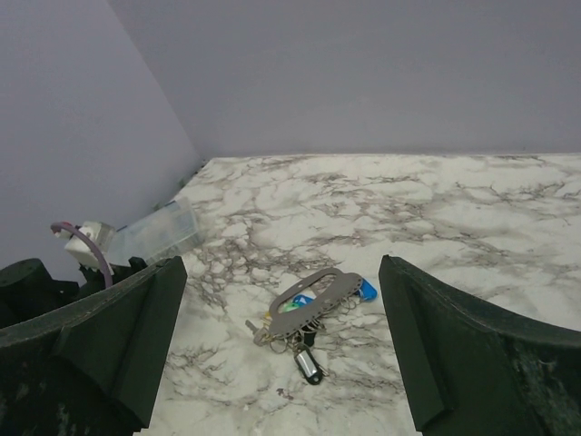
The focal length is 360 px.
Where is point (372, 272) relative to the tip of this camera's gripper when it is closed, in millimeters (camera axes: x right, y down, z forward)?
(121, 57, 369)

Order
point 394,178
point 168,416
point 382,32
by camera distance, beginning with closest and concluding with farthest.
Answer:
point 168,416 → point 382,32 → point 394,178

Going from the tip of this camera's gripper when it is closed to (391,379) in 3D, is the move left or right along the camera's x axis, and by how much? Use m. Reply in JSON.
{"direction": "right", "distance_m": 0.117}

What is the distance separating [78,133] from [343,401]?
0.737m

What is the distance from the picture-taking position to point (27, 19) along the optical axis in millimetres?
663

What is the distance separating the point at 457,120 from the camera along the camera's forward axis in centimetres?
62.2

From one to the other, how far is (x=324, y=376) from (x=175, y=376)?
8.55 inches

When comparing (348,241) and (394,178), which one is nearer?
(348,241)

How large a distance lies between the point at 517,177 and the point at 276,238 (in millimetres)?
411

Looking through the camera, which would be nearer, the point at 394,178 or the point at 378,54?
the point at 378,54

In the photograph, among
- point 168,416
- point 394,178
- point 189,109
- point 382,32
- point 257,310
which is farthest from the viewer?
point 189,109

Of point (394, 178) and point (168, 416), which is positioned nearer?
point (168, 416)

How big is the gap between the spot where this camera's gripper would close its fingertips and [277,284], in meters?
0.422

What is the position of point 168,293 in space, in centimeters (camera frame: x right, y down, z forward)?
(-4.6, 2.7, 13.2)

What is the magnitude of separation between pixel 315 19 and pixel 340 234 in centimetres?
37.3

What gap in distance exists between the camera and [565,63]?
0.494 meters

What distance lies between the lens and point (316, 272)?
0.555 m

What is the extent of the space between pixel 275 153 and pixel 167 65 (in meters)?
0.331

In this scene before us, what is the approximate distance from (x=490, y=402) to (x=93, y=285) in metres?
0.526

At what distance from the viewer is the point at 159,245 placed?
69.7 centimetres

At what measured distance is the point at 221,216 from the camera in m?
0.758

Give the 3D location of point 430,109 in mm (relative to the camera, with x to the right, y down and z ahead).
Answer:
(245, -198, 630)

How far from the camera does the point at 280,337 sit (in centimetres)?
48.3

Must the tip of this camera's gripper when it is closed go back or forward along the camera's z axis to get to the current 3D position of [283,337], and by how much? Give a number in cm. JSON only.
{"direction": "forward", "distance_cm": 33.1}

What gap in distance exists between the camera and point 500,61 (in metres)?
0.529

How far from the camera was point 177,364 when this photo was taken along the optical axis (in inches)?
20.10

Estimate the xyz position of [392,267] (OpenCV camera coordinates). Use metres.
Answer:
(0.037, 0.017, 0.131)
